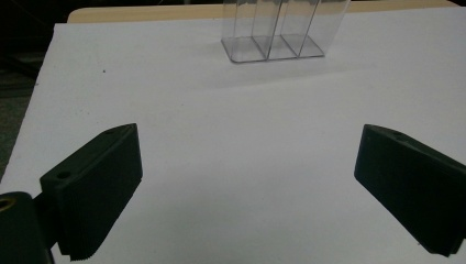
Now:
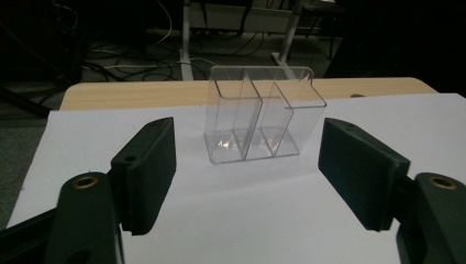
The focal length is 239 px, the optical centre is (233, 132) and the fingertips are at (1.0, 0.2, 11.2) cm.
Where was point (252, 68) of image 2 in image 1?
out of view
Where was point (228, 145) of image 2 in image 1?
[248, 48]
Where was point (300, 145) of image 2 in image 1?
[324, 49]
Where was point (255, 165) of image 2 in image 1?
[278, 65]
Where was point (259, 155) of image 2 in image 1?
[283, 56]
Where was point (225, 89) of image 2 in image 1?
out of view
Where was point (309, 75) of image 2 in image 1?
out of view
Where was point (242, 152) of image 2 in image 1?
[263, 53]
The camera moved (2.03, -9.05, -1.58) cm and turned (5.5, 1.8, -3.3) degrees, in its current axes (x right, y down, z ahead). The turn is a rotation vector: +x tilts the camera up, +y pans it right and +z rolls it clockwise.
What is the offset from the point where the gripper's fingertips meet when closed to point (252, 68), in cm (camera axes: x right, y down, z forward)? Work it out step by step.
Same point in image 1: out of view, so can't triangulate
Estimated depth ~ 28.0 cm
Right of the camera = (x - centre x) * depth / focal length = (252 - 233) * 28.0 / 239 = 2.2 cm
Down from the camera = (y - centre y) * depth / focal length = (68 - 132) * 28.0 / 239 = -7.5 cm
From the fingertips = (right, down, depth) - fingertips = (2.2, -7.5, 28.0) - (1.0, 0.2, 11.2) = (1.2, -7.7, 16.8) cm
If I closed now, would that point be between the fingertips? no
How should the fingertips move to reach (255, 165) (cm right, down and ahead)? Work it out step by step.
Same point in image 1: (278, 65)
Lens distortion: small
Corrected for the turn = (278, 65) rotated by (-5.5, -1.8, 3.3) degrees = (272, 92)
Shift in y = 92 - 165 = -73 px
Pixels from centre = 92 - 132 = -40 px
Depth = (focal length * move down - pixels from centre * move ahead) / shift = (239 * (-9.05) - (-40) * (-1.58)) / (-73) = (-2162.95 - 63.2) / (-73) = -2226.15 / (-73) = 30.5 cm
Right of the camera = (x - centre x) * depth / focal length = (255 - 233) * 30.5 / 239 = 2.8 cm
Down from the camera = (y - centre y) * depth / focal length = (165 - 132) * 30.5 / 239 = 4.2 cm
From the fingertips = (right, down, depth) - fingertips = (2.8, 4.2, 30.5) - (1.0, 0.2, 11.2) = (1.8, 4.0, 19.3) cm
If I closed now, would that point be between the fingertips? no
